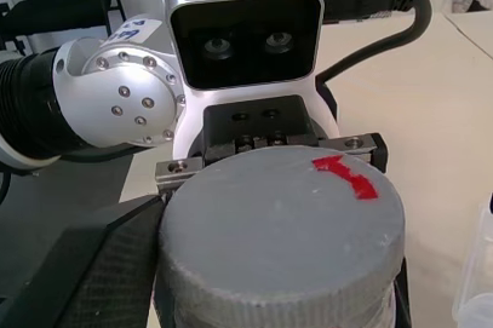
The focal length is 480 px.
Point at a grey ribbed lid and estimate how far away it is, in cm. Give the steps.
Position in the image: (275, 249)
Opposite edges: (160, 240), (402, 240)
Size in pixels = 402 - 160 = 242 px
Actual size ≈ 4.5 cm
Depth = focal length · actual size / size in pixels = 480 · 4.5 / 242 = 8.9 cm
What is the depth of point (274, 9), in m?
0.13
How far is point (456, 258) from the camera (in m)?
0.31
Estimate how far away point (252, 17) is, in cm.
13.0
